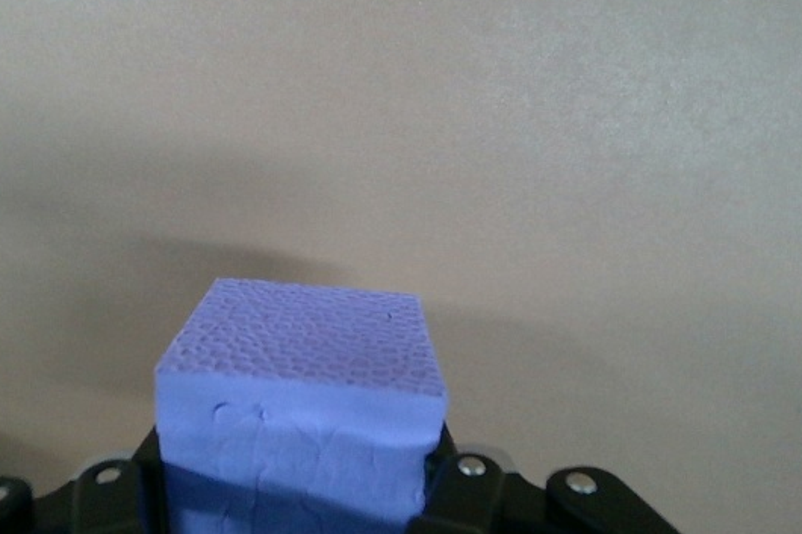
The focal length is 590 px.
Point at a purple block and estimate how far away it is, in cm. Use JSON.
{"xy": [301, 398], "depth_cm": 11.0}
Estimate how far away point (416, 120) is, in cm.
23.8
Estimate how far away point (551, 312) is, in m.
0.244
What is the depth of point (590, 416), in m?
0.249
